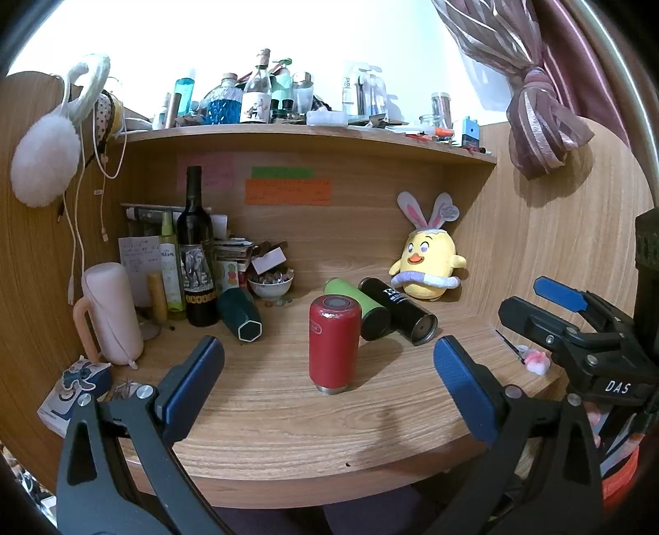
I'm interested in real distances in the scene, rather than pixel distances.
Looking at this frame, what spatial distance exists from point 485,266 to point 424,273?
0.15m

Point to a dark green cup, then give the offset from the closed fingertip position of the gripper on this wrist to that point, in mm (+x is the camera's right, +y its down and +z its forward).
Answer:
(241, 315), offset (-146, 47, 267)

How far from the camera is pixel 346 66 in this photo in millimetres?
474

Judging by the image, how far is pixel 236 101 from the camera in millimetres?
347

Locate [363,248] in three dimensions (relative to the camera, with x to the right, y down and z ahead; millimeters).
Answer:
(91, -46, 674)

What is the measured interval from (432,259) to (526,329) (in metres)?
0.47

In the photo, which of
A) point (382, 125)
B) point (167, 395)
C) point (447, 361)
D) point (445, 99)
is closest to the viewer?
point (167, 395)

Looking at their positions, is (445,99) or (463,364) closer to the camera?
(463,364)

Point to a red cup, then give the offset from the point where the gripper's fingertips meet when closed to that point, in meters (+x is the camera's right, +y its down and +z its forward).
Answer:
(334, 346), offset (0.006, 0.055, 0.145)

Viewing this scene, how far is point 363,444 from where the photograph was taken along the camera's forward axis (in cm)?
22.8

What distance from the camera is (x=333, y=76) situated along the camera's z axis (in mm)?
526

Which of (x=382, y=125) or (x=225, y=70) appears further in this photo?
(x=225, y=70)

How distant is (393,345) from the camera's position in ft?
1.39

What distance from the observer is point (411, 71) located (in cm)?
55.4

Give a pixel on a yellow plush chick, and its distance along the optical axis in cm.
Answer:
(430, 263), 55.8 cm

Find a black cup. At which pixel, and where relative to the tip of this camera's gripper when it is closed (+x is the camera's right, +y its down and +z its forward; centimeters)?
(399,311), offset (12.8, 4.7, 31.2)

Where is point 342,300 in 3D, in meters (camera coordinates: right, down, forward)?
(0.016, 0.040, 0.293)

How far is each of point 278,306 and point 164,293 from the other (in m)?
0.25

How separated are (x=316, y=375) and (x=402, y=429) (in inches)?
5.04

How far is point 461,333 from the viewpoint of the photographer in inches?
18.07

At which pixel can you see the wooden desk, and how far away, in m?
[288, 431], 0.241 m

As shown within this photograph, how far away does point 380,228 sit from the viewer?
668 millimetres

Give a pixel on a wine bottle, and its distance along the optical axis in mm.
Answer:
(197, 255), 396 mm
